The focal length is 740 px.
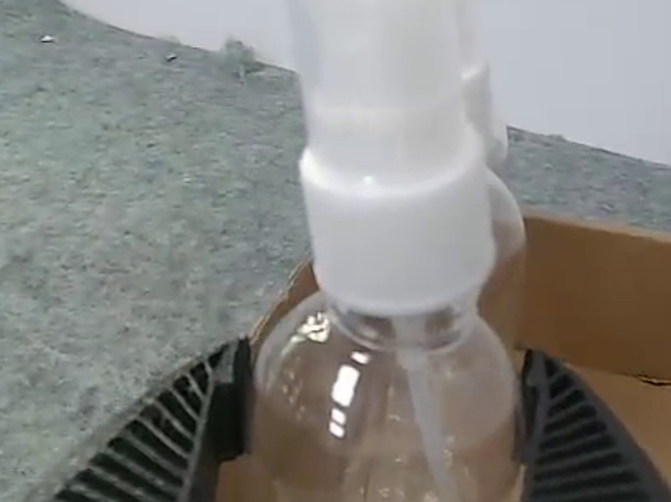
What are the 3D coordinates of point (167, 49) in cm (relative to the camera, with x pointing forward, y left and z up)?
(50.4, 11.6, 13.9)

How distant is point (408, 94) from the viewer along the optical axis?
0.265 feet

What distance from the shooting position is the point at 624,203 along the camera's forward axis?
0.333 meters

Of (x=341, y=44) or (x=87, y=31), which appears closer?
(x=341, y=44)

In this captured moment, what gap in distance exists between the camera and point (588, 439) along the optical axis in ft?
0.320

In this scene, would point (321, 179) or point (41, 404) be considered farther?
point (41, 404)

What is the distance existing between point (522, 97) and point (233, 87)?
17.3 cm

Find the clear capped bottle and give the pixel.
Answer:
(373, 489)

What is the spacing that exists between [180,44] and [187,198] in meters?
0.216

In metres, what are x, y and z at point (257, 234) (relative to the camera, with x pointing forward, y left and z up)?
(0.313, 0.033, 0.007)

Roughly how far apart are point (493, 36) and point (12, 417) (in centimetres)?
28.7

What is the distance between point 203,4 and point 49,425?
1.111 feet

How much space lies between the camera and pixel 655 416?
8.89 inches

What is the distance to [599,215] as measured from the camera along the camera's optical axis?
32.5 centimetres

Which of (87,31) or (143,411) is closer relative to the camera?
(143,411)

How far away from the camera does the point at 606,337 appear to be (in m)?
0.236

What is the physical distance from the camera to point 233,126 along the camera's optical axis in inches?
15.80

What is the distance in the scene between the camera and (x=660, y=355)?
233 millimetres
